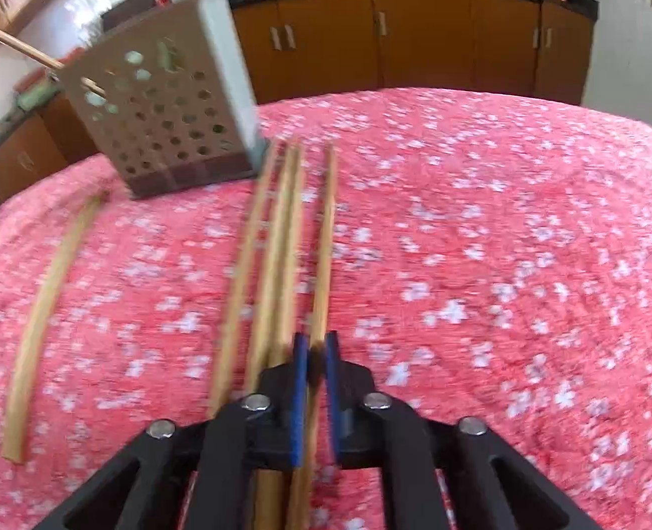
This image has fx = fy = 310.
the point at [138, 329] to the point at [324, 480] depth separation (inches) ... 2
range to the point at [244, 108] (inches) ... 8
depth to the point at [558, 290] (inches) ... 5
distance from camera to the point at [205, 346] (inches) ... 6
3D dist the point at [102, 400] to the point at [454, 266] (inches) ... 8
